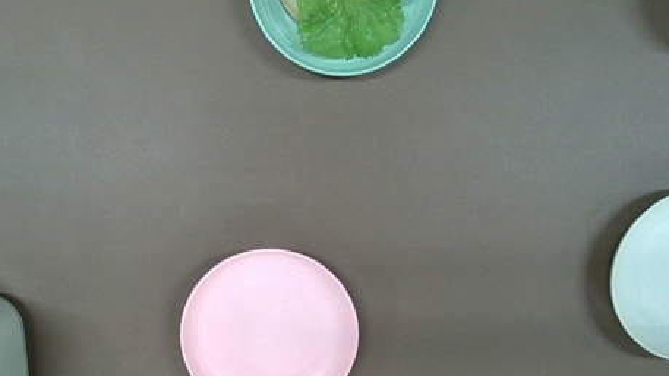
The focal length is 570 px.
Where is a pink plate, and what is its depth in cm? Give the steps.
Location: (271, 334)
Opposite edges: (180, 334), (357, 334)
Apparent size = 357 - 180 = 177 px
Physical size ~ 20.1 cm
Distance from the camera = focal length * physical size / apparent size = 570 * 20.1 / 177 = 64.7 cm
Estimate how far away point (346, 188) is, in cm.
63.4
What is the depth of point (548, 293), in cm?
64.9
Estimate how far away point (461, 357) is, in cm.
66.3
